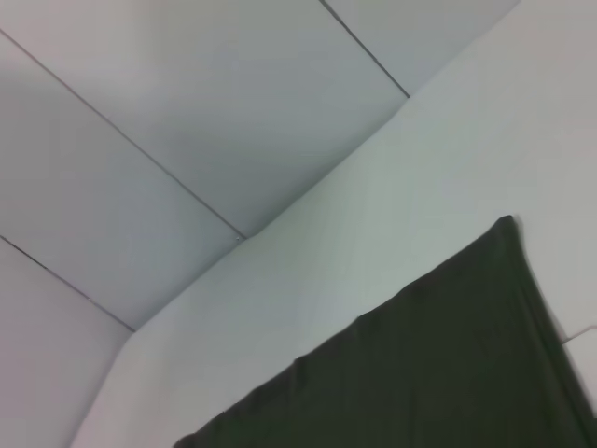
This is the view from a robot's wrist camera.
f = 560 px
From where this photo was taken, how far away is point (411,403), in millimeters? around 414 mm
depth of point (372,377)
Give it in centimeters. around 47.1 cm
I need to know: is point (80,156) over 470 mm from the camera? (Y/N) Y
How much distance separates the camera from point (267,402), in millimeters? around 578 mm
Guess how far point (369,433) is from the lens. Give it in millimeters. around 427 mm
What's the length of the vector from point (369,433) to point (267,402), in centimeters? around 17.6 cm
